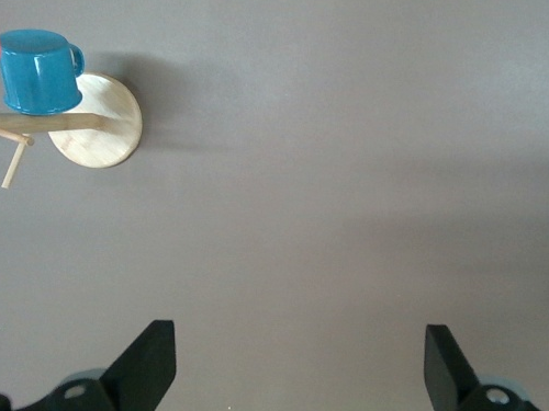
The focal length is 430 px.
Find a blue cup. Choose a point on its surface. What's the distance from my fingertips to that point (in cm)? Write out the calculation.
Where the fingertips would meet: at (300, 348), depth ≈ 16.4 cm
Blue cup: at (42, 65), depth ≈ 42.9 cm
Ahead = object depth - fingertip depth = 42.9 - 16.4 = 26.5 cm
Right of the fingertips ≈ -28.0 cm
Down from the fingertips ≈ -18.7 cm
Straight-line distance = √(ahead² + right² + down²) = √(26.5² + (-28.0)² + (-18.7)²) = 42.8 cm
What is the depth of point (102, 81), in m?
0.571
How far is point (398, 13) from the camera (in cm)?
56.7
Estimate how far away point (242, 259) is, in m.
0.630
